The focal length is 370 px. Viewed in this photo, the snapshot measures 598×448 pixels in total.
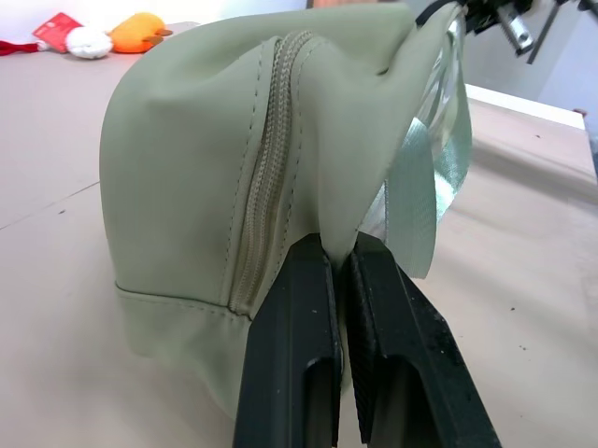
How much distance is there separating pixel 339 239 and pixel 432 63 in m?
0.056

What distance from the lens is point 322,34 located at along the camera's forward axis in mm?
107

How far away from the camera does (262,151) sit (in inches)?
3.82

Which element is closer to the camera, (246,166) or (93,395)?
(246,166)

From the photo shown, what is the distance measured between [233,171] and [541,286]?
25.3 cm

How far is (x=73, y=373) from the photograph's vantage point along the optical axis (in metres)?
0.164

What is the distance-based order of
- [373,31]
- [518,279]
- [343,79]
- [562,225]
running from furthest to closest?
[562,225], [518,279], [373,31], [343,79]

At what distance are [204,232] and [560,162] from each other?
0.491 metres

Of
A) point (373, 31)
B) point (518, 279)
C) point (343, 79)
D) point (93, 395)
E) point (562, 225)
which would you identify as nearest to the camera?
point (343, 79)

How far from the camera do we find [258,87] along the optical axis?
94 mm

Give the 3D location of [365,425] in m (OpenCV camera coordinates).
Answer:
(0.012, 0.037, 0.067)

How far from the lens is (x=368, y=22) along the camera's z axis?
0.363 feet

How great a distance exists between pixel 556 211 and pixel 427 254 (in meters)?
0.302

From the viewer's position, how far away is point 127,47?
0.566 m

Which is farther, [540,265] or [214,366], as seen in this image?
[540,265]

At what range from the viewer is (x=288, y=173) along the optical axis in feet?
0.320

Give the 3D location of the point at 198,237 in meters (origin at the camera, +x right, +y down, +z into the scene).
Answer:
(-0.031, 0.004, 0.112)

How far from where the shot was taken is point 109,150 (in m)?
0.113

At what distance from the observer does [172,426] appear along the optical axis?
14.9cm

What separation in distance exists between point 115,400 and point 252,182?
124mm

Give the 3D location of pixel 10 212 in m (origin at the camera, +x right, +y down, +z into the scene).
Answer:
(-0.199, -0.008, 0.246)

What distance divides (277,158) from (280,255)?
1.12 inches

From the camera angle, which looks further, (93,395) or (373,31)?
(93,395)
